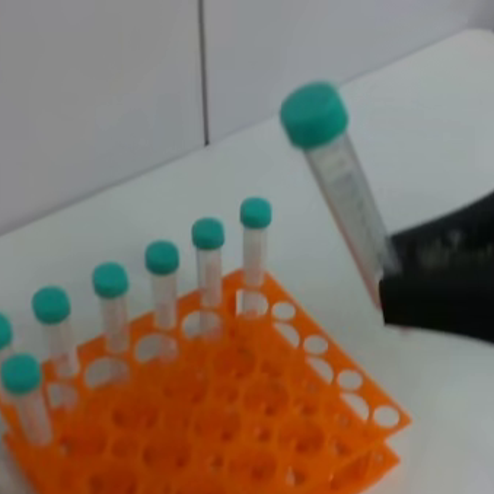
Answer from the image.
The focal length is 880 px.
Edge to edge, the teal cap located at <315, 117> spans two centimetres.
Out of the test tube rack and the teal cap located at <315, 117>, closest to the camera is the teal cap.
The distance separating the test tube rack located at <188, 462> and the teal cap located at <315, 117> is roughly thirty centimetres.
